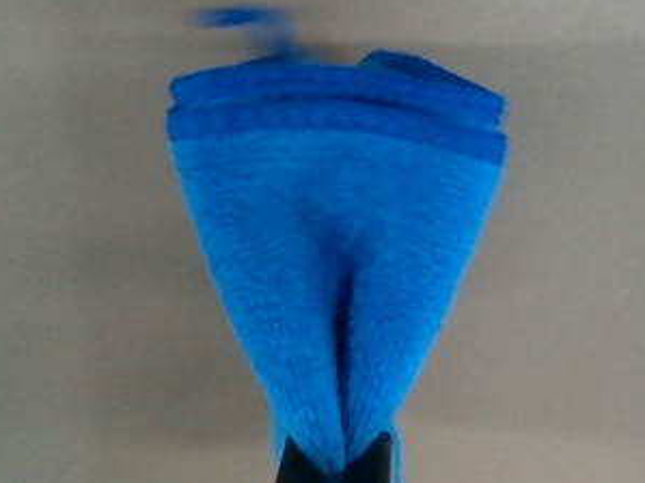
Q: From the camera, how far is the towel at (339, 255)? In inches, please.
A: 6.3 inches.
Q: The spot at pixel (121, 281) is how far from the camera? In inches, please.
A: 11.0 inches.
Q: How far apart, point to point, are the towel at (339, 255) and the spot at pixel (587, 11)? In inches, please.
A: 5.0 inches.
Q: What is the Euclidean distance between the spot at pixel (206, 384) and the spot at pixel (18, 363)? In inches, please.
A: 2.5 inches.
Q: Checking: how far is the spot at pixel (18, 363) from my camera right now? In inches, please.
A: 11.6 inches.
Q: How far is the spot at pixel (180, 313) beyond the spot at pixel (587, 11) as seen from the camera? In inches, please.
A: 1.8 inches.
